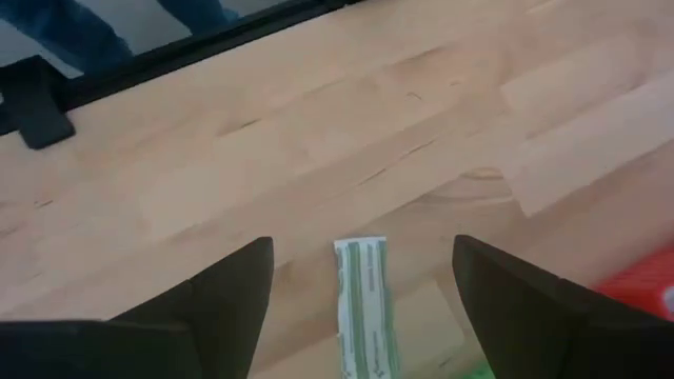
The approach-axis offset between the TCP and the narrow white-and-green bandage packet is 76 mm.
